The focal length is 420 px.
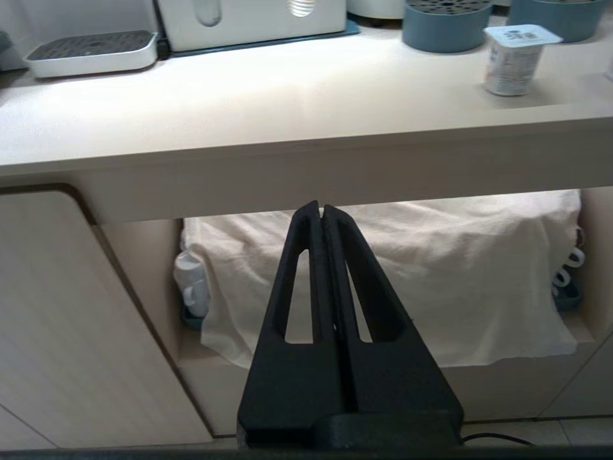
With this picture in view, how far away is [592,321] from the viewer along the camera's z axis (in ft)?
2.698

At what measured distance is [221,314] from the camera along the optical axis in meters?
0.805

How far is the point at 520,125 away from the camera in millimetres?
455

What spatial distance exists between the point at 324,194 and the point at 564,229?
517 mm

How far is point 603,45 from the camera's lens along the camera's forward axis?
0.585m

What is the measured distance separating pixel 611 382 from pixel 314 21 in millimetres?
981

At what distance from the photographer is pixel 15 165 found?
444mm

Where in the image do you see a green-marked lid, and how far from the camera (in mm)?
[522, 35], 472 mm

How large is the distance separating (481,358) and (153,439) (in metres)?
0.813

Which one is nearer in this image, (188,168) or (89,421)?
(188,168)

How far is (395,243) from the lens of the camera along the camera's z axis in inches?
30.61

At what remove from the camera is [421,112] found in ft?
1.578

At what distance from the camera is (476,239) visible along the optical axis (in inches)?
30.03

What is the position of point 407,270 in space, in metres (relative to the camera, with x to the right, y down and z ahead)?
(0.185, 0.075, 0.778)

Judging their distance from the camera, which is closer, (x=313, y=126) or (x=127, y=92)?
(x=313, y=126)

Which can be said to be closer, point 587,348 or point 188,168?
point 188,168

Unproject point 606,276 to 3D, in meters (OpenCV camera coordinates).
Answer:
(0.543, 0.084, 0.775)

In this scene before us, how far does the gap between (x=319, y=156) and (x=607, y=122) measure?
30.9 cm
